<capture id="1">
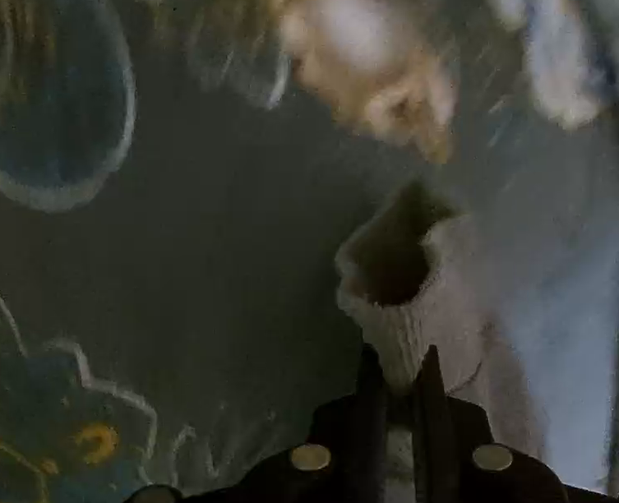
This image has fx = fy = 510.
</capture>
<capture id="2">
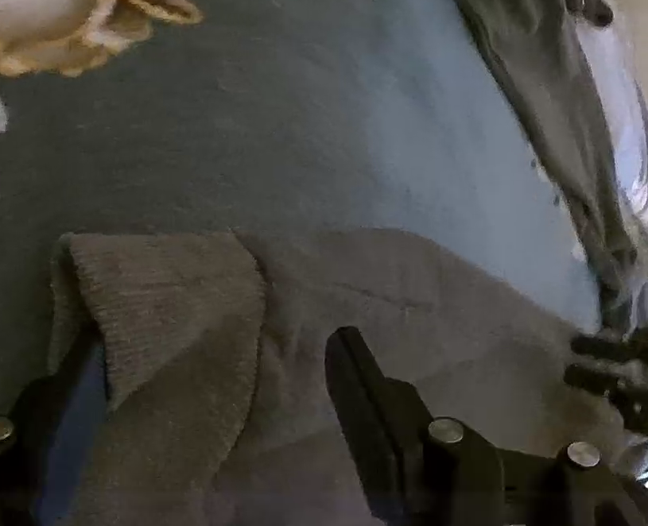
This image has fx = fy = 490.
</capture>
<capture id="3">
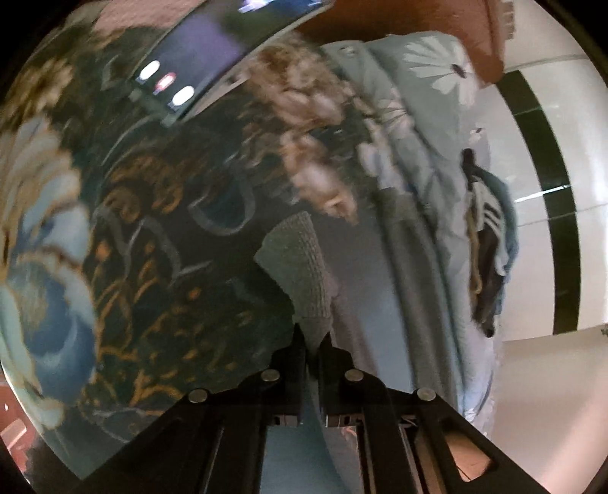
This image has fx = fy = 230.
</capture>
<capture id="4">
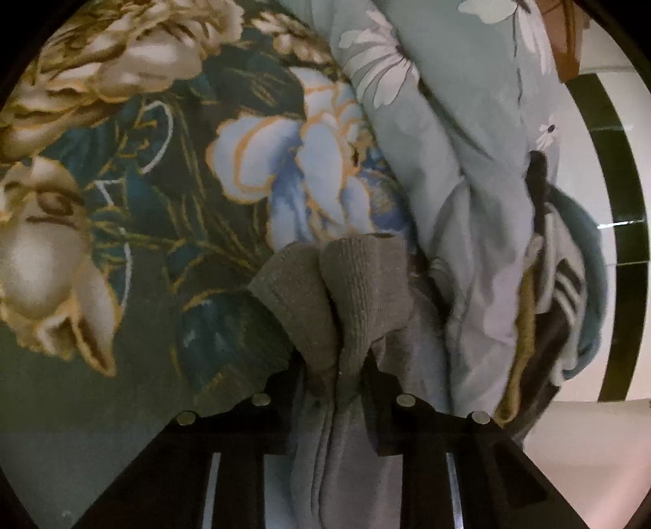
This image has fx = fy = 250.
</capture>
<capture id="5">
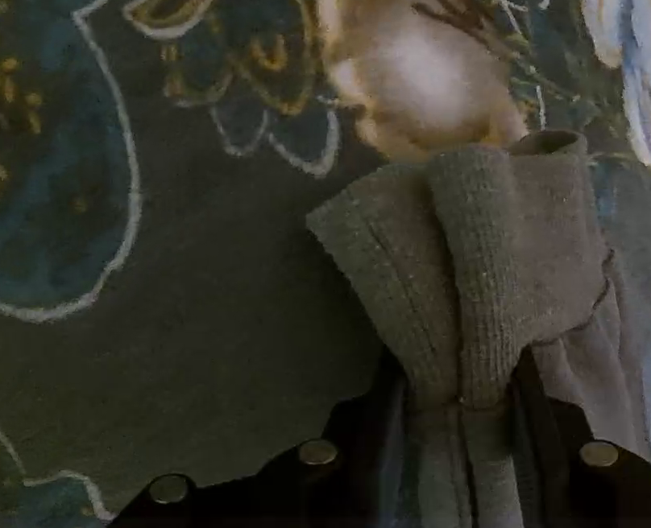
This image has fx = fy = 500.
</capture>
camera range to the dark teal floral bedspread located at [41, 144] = 0.10 meters
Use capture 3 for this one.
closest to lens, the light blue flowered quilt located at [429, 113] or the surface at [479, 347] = the light blue flowered quilt located at [429, 113]
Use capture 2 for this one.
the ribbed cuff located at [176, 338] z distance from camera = 0.13 meters
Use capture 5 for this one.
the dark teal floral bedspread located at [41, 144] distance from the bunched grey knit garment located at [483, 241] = 0.10 meters
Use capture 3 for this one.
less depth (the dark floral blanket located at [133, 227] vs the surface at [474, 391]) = the dark floral blanket located at [133, 227]
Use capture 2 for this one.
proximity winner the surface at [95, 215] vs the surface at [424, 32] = the surface at [95, 215]
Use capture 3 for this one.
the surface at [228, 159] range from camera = 0.18 meters
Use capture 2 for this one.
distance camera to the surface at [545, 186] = 0.41 meters
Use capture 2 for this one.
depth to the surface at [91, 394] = 0.09 meters
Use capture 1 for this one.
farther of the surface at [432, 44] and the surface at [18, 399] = the surface at [432, 44]
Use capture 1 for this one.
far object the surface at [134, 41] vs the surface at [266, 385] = the surface at [266, 385]
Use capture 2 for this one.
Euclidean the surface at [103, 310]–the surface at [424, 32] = 0.27 meters
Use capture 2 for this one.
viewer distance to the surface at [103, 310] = 0.11 meters
